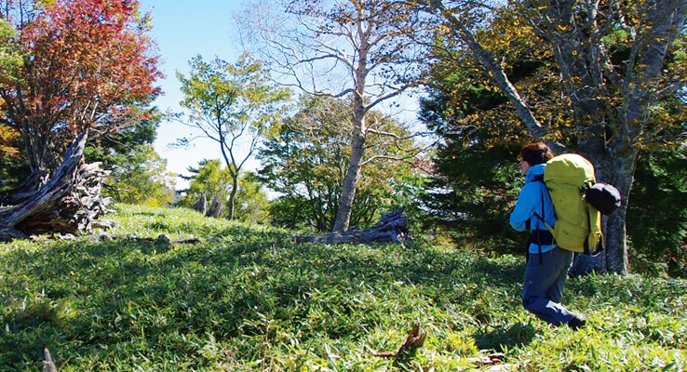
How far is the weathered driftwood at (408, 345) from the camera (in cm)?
296.7
